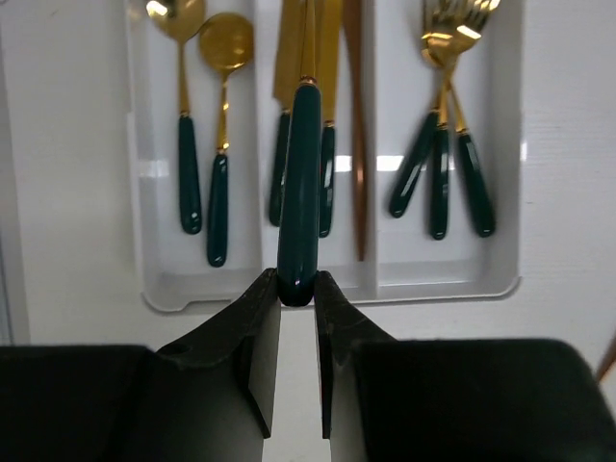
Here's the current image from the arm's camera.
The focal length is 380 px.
Can you tell how far point (537, 150) is from the camera? -> From where the picture was taken, point (537, 150) is about 12.1 in away.
Not the pixel distance, the real one: how far is point (12, 164) from point (536, 299)? -> The Euclidean distance from point (12, 164) to point (536, 299) measures 16.9 in.
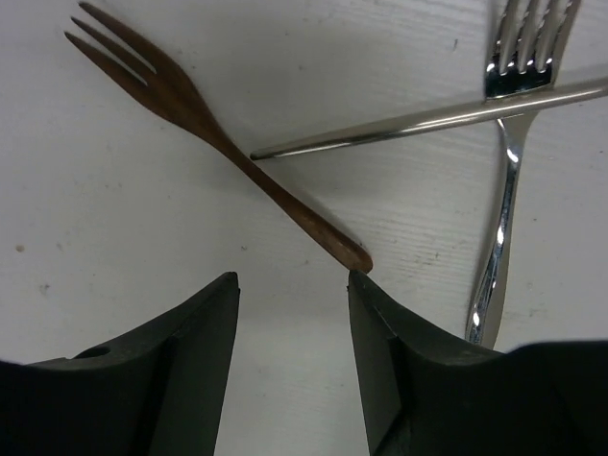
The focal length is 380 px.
Can you tell how far point (140, 139) is from the camera? -> From where the picture was taken, point (140, 139) is about 6.8 in away.
Not the pixel distance, the real one: how far is point (406, 317) from point (463, 318)? -> The Euclidean distance from point (406, 317) to point (463, 318) measures 4.8 in.
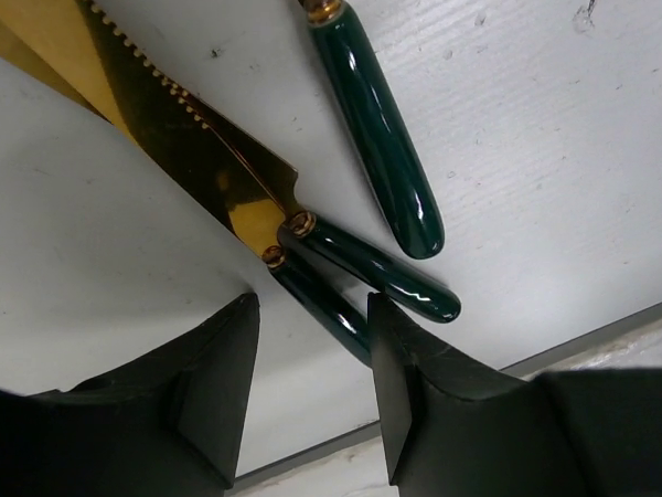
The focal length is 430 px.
Can you tell how far point (439, 484) is from the camera? -> From where the picture was taken, point (439, 484) is about 2.6 in away.
Not the pixel distance, the real one: how far is point (404, 373) from point (439, 484)? -> The Euclidean distance from point (404, 373) to point (439, 484) measures 0.8 in.
